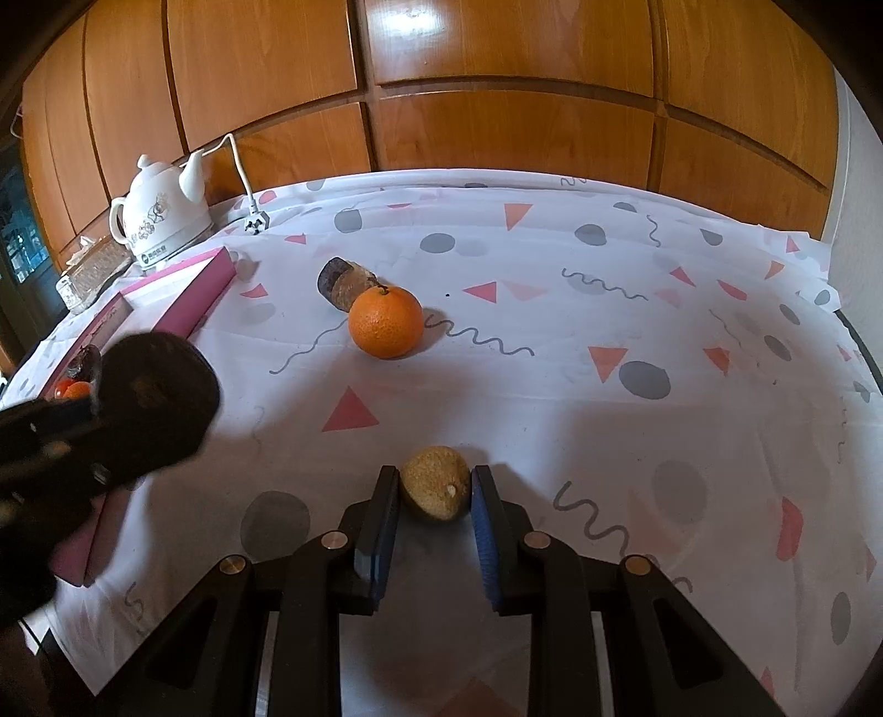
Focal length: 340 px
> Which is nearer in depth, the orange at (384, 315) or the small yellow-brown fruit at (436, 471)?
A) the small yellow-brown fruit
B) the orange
A)
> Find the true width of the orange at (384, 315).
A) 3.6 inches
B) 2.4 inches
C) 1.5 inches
C)
